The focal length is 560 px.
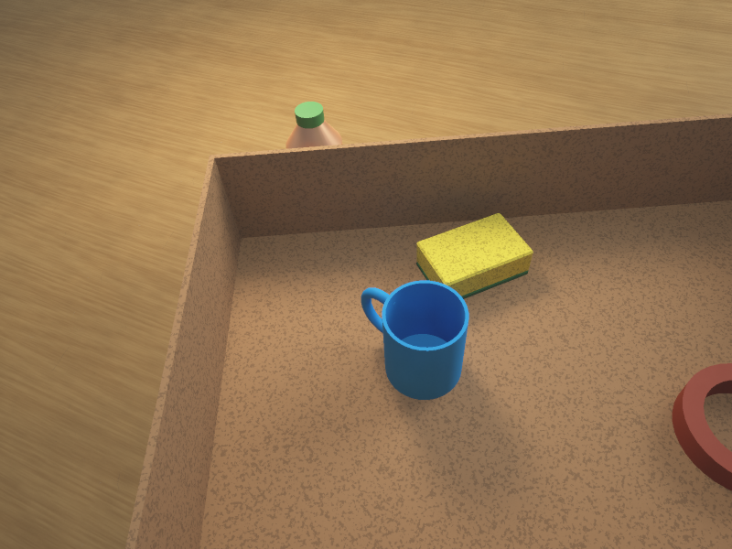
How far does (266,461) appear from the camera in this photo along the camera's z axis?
476 mm

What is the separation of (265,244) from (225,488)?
0.913 ft

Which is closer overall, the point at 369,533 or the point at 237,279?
the point at 369,533

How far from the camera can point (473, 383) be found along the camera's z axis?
0.51 metres

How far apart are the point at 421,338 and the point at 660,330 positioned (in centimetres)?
23.1

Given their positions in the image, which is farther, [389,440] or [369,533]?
[389,440]

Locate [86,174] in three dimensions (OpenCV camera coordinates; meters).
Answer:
(-0.379, -0.136, 0.752)

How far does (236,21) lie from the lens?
1.02 metres

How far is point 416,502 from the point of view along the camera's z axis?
1.466 feet

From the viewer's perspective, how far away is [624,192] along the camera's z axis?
0.63m

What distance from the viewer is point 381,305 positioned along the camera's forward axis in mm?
577

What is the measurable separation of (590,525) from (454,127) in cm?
52.7

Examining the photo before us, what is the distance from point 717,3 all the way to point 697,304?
695mm

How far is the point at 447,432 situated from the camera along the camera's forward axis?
1.586ft

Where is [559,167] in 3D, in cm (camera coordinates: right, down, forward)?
(20.7, -11.4, 59.5)

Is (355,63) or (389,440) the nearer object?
(389,440)

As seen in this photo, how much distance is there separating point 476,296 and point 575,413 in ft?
0.49

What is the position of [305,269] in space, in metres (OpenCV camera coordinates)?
(-0.067, -0.006, 0.615)

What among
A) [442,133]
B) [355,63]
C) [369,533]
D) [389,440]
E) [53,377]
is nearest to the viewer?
[369,533]

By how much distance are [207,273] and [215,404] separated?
12.0cm

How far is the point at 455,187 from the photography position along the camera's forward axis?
608 mm

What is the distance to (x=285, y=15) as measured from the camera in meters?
1.02

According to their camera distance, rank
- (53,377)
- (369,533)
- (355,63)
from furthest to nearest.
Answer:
(355,63) > (53,377) > (369,533)
